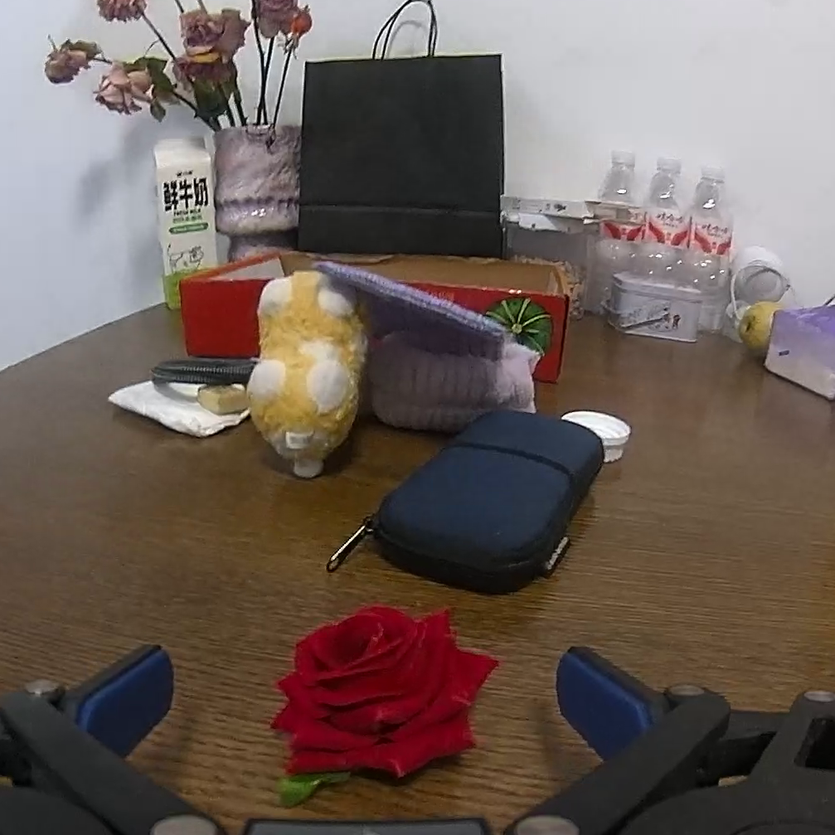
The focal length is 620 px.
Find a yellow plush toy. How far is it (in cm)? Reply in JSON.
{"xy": [304, 385], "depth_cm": 28.7}
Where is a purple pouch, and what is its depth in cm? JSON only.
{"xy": [820, 347], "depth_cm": 48.5}
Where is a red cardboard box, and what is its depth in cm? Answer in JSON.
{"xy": [525, 295], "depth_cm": 44.0}
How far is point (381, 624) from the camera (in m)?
0.163
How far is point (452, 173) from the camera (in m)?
0.657
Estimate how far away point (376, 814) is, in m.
0.149
